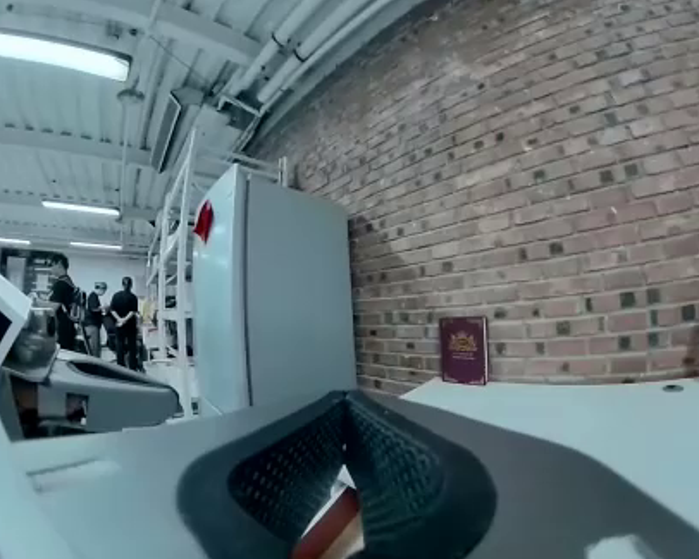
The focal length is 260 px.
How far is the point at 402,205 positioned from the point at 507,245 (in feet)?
1.48

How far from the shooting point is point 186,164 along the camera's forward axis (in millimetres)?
1201

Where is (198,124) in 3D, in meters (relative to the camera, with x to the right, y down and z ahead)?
(-1.297, -1.318, 1.817)

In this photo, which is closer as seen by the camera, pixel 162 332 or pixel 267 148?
pixel 162 332

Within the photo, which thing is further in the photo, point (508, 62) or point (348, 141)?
point (348, 141)

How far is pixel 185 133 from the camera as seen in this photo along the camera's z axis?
1974 millimetres

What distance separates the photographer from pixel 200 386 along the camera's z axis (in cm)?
96.7

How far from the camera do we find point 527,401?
0.57 meters

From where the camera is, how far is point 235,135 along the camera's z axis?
6.575ft

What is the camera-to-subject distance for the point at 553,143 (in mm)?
623

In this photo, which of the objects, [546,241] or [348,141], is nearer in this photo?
[546,241]

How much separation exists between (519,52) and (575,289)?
0.86 meters

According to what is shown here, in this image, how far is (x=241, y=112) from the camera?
5.663 feet

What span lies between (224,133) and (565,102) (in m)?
2.40

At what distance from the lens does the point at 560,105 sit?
0.59 meters

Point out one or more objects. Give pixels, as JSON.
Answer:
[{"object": "drawer", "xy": [324, 544]}]

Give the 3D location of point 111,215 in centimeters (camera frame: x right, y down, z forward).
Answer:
(-356.7, -90.3, 298.0)

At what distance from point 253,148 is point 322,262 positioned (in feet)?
5.80
